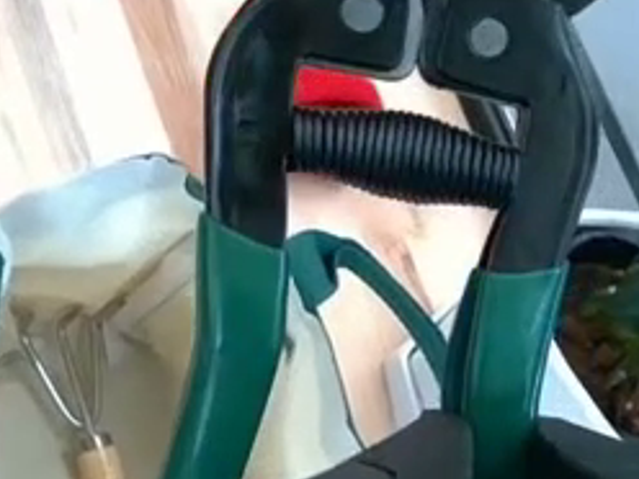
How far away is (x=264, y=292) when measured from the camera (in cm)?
10.4

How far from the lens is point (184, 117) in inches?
19.43

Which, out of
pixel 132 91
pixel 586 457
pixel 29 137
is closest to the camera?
pixel 586 457

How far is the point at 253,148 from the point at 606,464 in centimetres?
5.6

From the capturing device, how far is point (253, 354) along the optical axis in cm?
10.3

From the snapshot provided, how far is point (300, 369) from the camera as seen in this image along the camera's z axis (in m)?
0.310

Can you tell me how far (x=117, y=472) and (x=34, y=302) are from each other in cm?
8.5

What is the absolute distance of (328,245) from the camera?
1.022 feet

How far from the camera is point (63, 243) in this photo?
0.977 feet

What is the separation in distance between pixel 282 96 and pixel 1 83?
0.382 m

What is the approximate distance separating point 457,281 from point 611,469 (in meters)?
0.464

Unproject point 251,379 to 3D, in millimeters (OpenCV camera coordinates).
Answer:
(-8, 17, 103)

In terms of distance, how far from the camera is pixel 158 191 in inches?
12.19

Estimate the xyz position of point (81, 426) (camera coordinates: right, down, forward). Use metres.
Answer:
(-0.106, 0.084, 0.383)

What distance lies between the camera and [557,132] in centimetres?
10.5

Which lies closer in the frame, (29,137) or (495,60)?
(495,60)

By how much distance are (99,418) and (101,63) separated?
202 millimetres

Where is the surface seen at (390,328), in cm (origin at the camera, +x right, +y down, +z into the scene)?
(4.3, 5.3, 49.2)

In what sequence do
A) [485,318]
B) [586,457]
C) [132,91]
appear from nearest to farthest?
[586,457]
[485,318]
[132,91]

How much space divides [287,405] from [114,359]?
0.123 m

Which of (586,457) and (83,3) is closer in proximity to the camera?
(586,457)

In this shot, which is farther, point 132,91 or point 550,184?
point 132,91

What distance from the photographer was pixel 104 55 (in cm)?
48.8
